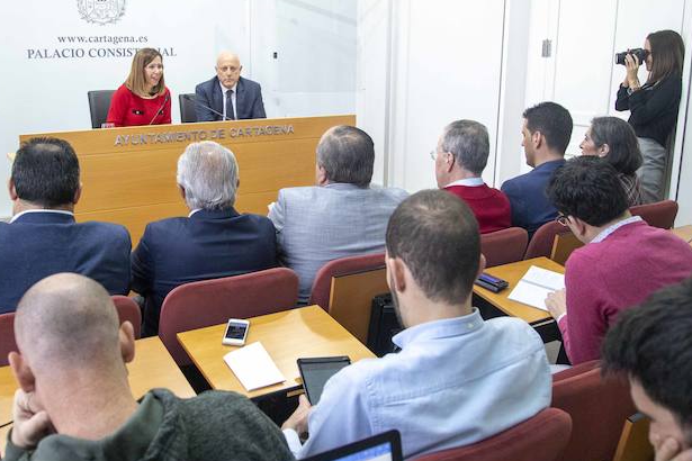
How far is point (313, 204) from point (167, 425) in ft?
5.73

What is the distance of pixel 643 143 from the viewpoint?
13.6ft

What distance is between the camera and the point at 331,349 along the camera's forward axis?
203cm

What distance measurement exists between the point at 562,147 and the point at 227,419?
8.52 ft

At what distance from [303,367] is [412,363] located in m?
0.60

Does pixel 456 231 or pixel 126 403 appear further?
pixel 456 231

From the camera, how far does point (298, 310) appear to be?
2.29m

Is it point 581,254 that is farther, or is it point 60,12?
point 60,12

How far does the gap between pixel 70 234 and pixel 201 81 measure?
424cm

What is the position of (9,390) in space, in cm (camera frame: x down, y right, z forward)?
(43, -91, 174)

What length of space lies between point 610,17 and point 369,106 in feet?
8.87

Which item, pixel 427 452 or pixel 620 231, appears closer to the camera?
pixel 427 452

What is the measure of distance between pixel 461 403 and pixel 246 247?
1334 millimetres

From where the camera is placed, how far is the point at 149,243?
7.81ft

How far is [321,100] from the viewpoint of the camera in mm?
6265

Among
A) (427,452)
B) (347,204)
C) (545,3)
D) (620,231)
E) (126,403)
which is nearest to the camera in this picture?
(126,403)

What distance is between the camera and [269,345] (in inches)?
80.7

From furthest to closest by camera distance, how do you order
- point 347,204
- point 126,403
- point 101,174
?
1. point 101,174
2. point 347,204
3. point 126,403

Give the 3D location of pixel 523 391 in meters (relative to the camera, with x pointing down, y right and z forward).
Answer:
(0.33, 0.36, 1.41)

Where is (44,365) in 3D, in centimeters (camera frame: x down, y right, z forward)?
(22, -49, 104)

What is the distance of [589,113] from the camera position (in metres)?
4.75

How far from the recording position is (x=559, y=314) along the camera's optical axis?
229 centimetres

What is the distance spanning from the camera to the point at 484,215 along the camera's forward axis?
2.97 m
